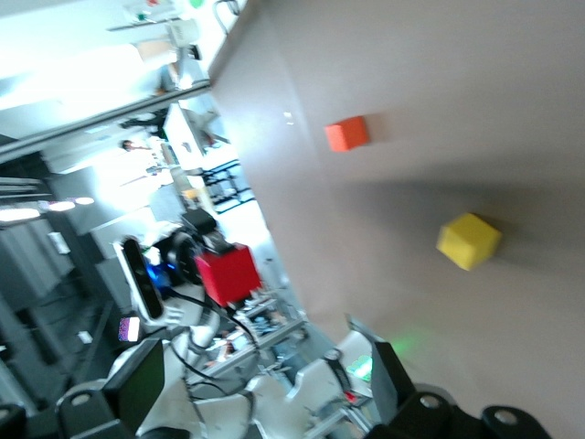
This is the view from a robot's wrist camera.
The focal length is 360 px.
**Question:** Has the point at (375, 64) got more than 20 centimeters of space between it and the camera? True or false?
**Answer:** True

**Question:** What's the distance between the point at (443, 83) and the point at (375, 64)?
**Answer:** Approximately 13.2 centimeters

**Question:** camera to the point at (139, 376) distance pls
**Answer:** Approximately 12.6 centimeters

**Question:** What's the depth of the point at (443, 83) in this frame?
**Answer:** Approximately 44.1 centimeters

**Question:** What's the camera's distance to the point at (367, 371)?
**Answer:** Approximately 98.7 centimeters

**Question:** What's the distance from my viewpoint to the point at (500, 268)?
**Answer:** Approximately 48.8 centimeters

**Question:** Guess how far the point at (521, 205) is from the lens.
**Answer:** Approximately 41.7 centimeters

